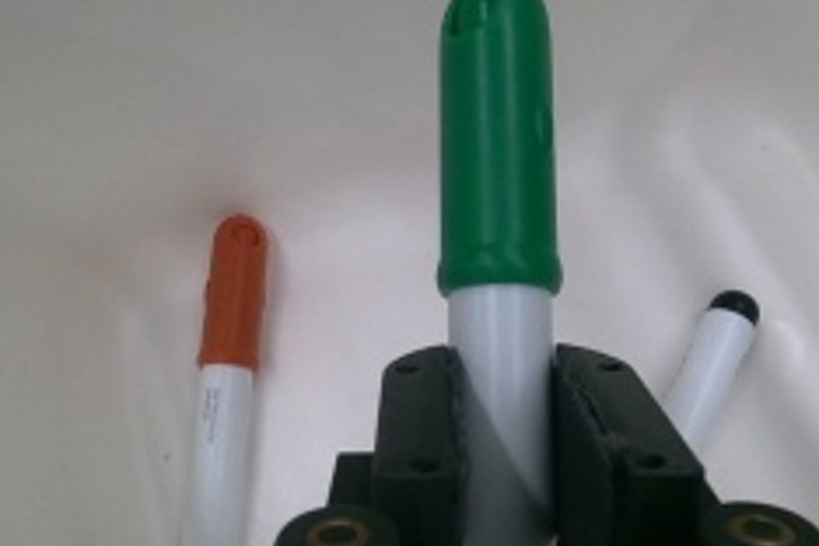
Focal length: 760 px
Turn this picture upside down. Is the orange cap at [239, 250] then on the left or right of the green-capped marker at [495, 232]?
right
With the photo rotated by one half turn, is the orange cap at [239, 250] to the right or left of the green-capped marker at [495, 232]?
right
